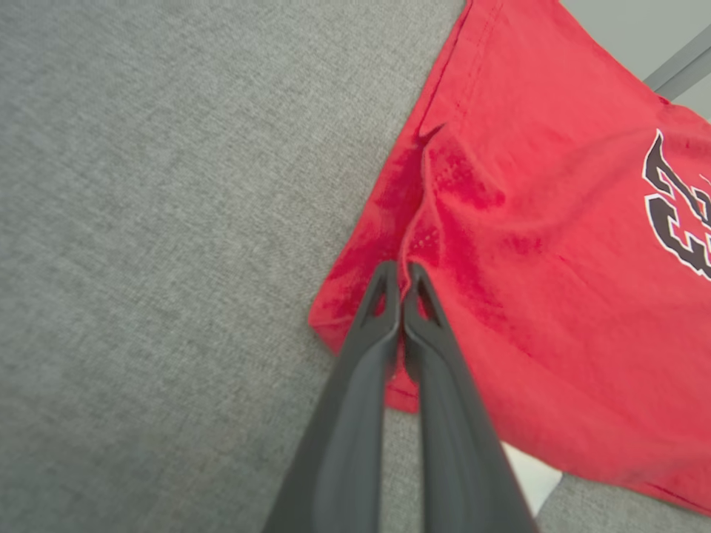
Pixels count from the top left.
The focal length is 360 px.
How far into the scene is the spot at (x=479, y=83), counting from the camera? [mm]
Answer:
Somewhere near 159 mm.
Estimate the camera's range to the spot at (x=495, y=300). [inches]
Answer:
4.6 in, roughly.
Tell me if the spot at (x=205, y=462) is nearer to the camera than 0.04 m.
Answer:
no
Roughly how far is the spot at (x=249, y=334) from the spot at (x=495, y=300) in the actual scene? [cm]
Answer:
It's about 7.7 cm.
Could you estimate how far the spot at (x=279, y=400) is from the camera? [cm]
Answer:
Depth: 9.4 cm.
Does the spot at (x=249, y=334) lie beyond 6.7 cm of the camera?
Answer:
yes
